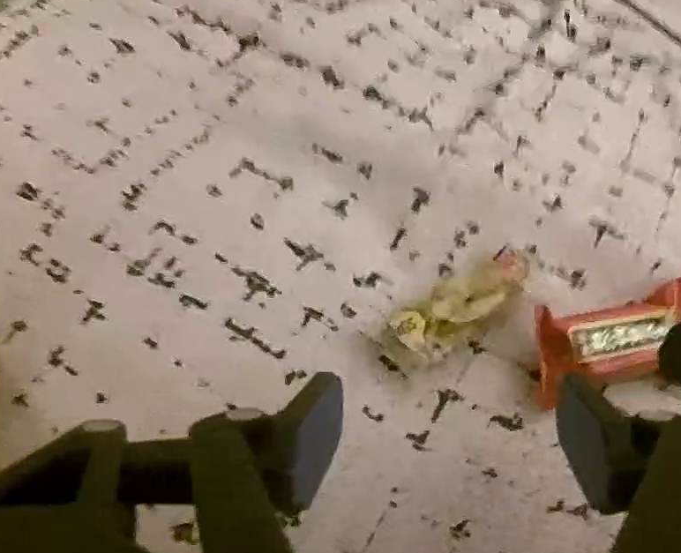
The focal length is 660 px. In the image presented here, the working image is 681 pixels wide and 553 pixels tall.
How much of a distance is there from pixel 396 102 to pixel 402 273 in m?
0.08

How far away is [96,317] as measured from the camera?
0.20 metres

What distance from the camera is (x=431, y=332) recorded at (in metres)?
0.20

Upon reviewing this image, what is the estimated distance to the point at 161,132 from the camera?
9.72 inches

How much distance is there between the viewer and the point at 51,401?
184 millimetres

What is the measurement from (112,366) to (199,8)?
0.599ft

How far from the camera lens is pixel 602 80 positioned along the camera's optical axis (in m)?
0.29

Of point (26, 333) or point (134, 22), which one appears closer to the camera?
point (26, 333)

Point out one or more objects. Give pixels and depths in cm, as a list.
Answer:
- patterned cloth (300,102): 25.9 cm

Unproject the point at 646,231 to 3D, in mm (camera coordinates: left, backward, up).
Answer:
(-117, -234, 17)

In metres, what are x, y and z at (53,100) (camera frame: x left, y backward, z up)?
(0.124, -0.252, 0.071)

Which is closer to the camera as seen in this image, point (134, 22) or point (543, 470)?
point (543, 470)

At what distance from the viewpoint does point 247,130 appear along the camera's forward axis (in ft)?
0.82

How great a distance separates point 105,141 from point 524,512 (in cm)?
19.9

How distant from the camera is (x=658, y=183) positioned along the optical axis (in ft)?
0.84

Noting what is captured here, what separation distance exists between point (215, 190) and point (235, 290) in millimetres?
43

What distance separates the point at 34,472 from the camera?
0.273ft
